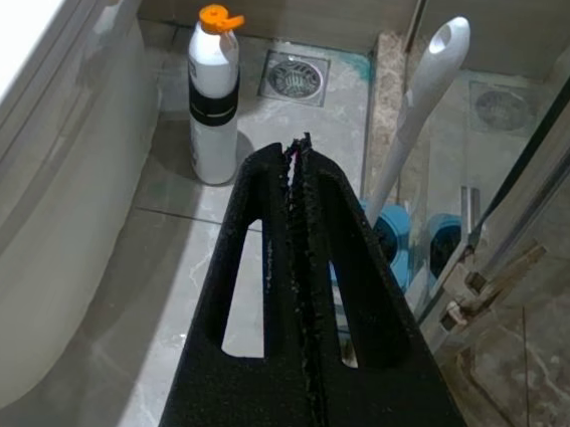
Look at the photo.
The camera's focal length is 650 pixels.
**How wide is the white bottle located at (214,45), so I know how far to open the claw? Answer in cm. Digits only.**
5.6

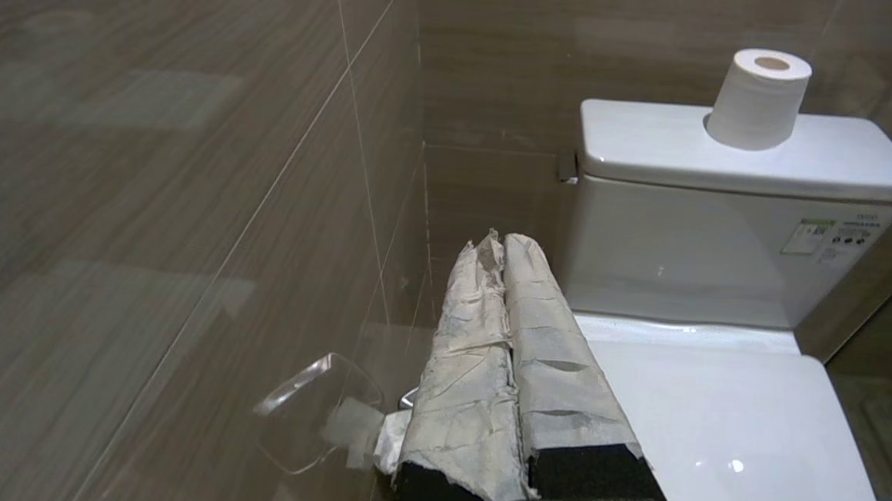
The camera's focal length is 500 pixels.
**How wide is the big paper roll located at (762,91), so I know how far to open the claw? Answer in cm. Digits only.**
10.3

